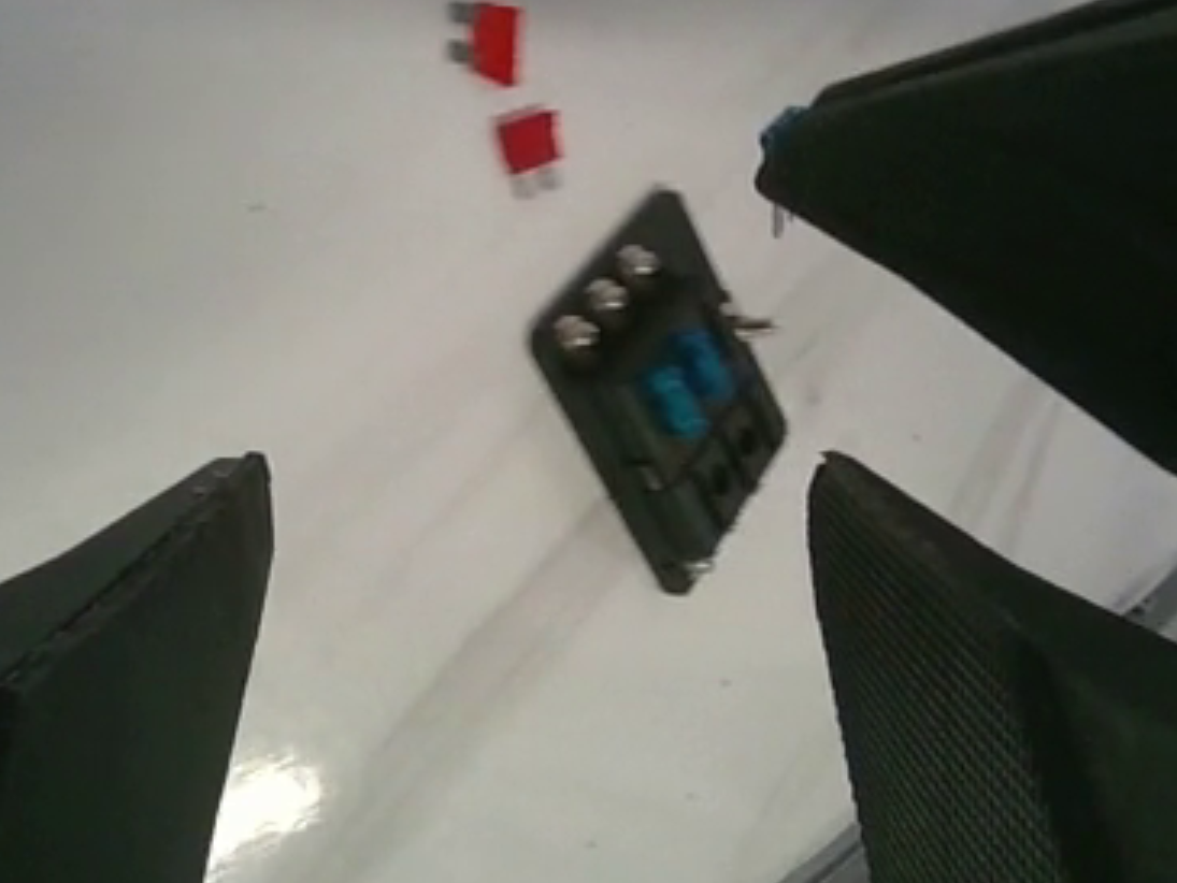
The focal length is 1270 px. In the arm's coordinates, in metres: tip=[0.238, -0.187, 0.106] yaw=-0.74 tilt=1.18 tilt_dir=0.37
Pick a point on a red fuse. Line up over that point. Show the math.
Red fuse: at (527, 136)
Spot straight below the gripper: (75, 463)
Error right in the image ~ 0.109 m
Error up in the image ~ 0.076 m
Image right, in the arm's axes = (cos(yaw), sin(yaw)) = (cos(-0.74), sin(-0.74)) = (0.738, -0.674)
Image up, in the arm's axes = (-sin(yaw), cos(yaw)) = (0.674, 0.738)
Move = error right * image right + error up * image up = 0.109 * (0.738, -0.674) + 0.076 * (0.674, 0.738) = (0.132, -0.017) m
Target = tip + move = (0.238, -0.187) + (0.132, -0.017) = (0.370, -0.204) m
Length of the move = sqrt(0.132**2 + (-0.017)**2) = 0.133 m
Already lined up (within 0.02 m)? 0.133 >= 0.02, so no
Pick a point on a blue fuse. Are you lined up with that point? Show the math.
Blue fuse: at (672, 397)
Spot straight below the gripper: (75, 463)
Error right in the image ~ 0.134 m
Error up in the image ~ 0.014 m
Image right, in the arm's axes = (cos(yaw), sin(yaw)) = (cos(-0.74), sin(-0.74)) = (0.738, -0.674)
Image up, in the arm's axes = (-sin(yaw), cos(yaw)) = (0.674, 0.738)
Move = error right * image right + error up * image up = 0.134 * (0.738, -0.674) + 0.014 * (0.674, 0.738) = (0.108, -0.080) m
Target = tip + move = (0.238, -0.187) + (0.108, -0.080) = (0.346, -0.267) m
Length of the move = sqrt(0.108**2 + (-0.080)**2) = 0.134 m
Lined up (within 0.02 m)? 0.134 >= 0.02, so no
